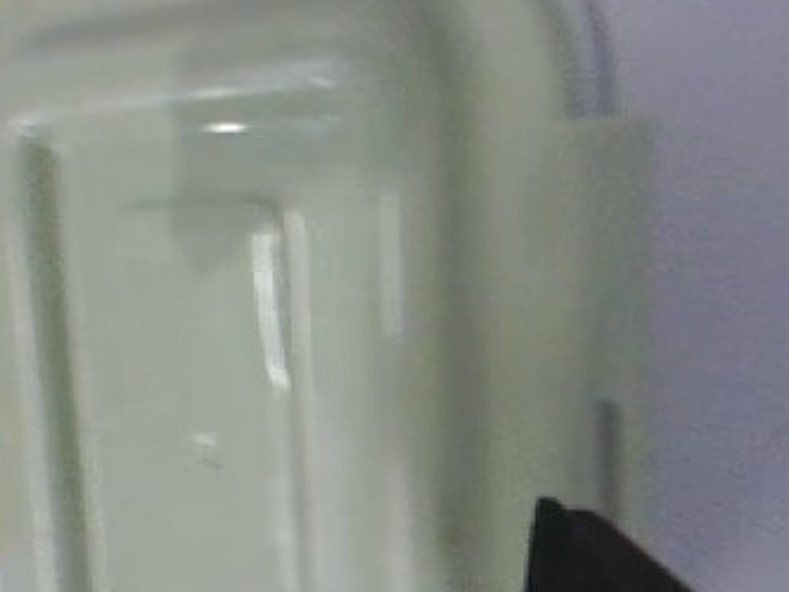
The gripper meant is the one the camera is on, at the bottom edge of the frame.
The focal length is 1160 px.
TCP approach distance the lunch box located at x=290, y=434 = 43 mm
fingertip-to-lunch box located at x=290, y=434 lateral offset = 7 mm to the right
